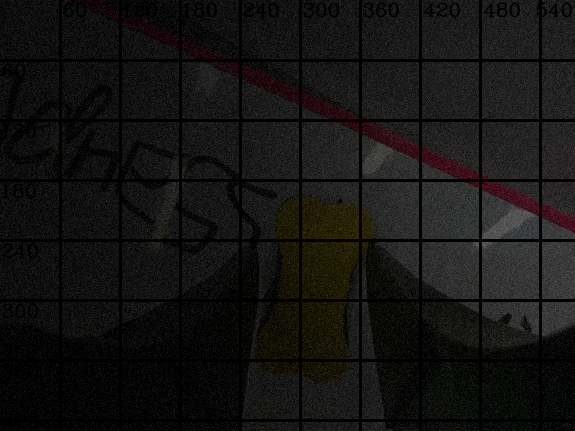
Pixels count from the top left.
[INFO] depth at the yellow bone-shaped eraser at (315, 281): 15 centimeters
